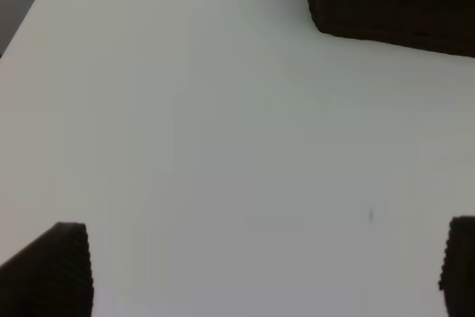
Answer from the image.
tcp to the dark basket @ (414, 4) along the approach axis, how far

14.3 in

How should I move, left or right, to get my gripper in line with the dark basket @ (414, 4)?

right

